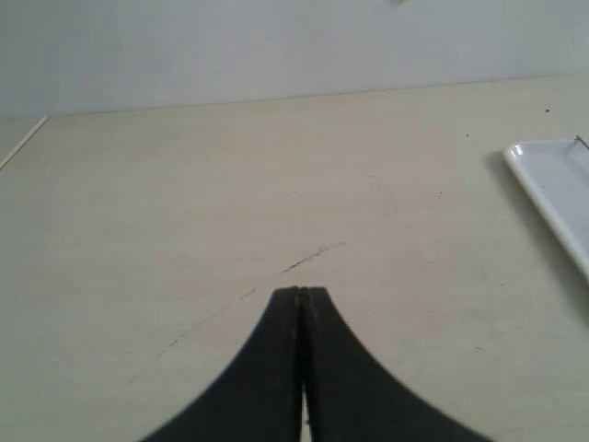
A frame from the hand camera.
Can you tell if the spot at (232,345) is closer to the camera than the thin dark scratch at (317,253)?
yep

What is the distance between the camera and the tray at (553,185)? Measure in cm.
The depth is 44.8 centimeters.

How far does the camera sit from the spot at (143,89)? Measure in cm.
The spot at (143,89) sits about 66.4 centimeters away.

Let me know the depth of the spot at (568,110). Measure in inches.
About 22.6 inches from the camera.

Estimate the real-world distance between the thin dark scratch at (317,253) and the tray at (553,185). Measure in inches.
They're about 9.7 inches apart.

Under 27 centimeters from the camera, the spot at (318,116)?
nope

